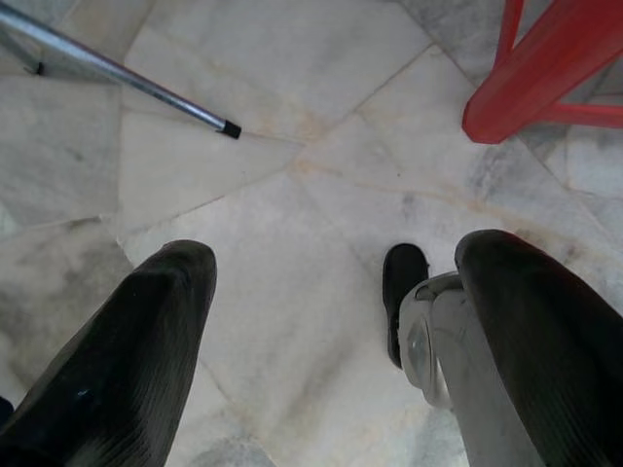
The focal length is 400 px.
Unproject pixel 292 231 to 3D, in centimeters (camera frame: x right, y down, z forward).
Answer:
(-3.9, -0.2, 64.9)

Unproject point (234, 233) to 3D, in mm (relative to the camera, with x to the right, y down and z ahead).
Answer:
(-137, 3, 659)

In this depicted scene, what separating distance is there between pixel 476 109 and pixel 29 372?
87.0cm

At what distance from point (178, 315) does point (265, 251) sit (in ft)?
1.908

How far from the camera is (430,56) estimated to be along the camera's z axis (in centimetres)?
63.9

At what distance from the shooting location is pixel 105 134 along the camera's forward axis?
27.23 inches

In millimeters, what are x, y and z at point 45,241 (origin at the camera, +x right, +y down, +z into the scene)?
(-484, 17, 700)

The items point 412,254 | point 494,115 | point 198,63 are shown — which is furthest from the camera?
point 198,63

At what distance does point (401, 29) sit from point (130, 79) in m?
0.426

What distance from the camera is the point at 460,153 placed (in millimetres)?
630

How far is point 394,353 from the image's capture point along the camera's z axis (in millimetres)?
606

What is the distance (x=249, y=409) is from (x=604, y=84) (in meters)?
0.758

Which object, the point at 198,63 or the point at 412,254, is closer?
the point at 412,254

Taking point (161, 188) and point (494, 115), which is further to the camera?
point (161, 188)

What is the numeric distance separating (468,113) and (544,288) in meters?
0.602

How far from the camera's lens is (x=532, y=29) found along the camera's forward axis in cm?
42.7

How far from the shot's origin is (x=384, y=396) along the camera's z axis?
621mm

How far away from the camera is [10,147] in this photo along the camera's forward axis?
71.7cm

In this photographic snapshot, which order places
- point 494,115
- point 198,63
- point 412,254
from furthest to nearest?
point 198,63
point 412,254
point 494,115

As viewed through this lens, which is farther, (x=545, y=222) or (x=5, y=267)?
(x=5, y=267)

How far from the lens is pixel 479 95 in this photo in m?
0.570

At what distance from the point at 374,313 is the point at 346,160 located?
0.252m

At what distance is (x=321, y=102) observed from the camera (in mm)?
652
